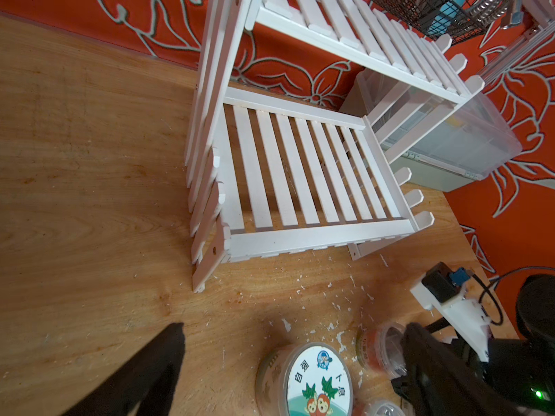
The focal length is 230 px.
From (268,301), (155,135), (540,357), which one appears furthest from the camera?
(155,135)

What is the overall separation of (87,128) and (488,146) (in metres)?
0.800

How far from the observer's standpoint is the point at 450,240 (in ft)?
2.011

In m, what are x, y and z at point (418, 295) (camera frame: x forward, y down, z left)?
(0.279, 0.101, -0.173)

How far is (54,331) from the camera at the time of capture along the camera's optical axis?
0.251 meters

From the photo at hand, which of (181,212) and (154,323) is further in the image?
(181,212)

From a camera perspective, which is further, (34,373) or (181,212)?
(181,212)

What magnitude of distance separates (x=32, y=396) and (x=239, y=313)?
0.195 meters

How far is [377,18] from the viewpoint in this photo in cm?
24.4

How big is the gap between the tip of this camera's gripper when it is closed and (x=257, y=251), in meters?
0.105

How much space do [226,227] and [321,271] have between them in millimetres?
262

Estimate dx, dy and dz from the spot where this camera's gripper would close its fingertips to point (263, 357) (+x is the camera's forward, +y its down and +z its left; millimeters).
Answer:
(217, 136, 23)

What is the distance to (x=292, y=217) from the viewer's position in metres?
0.240

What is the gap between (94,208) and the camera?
312mm

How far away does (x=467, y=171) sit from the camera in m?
0.596

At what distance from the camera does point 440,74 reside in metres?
0.260

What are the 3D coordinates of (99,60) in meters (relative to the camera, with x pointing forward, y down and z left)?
(0.411, -0.236, 0.303)

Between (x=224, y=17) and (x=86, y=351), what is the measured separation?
0.319m

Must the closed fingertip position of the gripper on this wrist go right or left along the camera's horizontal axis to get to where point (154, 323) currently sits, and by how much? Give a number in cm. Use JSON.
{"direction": "left", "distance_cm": 14.8}

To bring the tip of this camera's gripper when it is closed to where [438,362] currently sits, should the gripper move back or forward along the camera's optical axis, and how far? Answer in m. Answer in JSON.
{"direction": "back", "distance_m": 0.026}

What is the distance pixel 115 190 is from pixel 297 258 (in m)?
0.283

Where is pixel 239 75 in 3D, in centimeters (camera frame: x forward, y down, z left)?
(55.1, -29.5, 8.8)

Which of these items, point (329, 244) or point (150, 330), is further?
point (150, 330)

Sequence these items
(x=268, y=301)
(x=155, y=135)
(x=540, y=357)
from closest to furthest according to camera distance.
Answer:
(x=540, y=357) → (x=268, y=301) → (x=155, y=135)

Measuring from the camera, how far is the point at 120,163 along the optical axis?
35.0cm

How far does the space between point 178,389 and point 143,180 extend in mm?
255

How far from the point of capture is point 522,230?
0.593 meters
